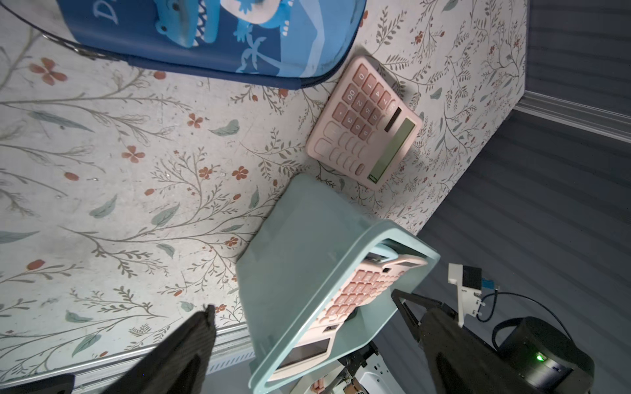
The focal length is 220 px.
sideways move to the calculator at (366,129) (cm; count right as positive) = 6.8
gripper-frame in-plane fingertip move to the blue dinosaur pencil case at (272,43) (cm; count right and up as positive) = [-3.1, 10.9]
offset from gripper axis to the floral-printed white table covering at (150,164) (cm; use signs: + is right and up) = [-14.3, 2.4]
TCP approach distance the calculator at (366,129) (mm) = 235
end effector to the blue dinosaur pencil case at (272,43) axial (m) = 0.133
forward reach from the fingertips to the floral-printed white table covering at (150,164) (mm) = 121
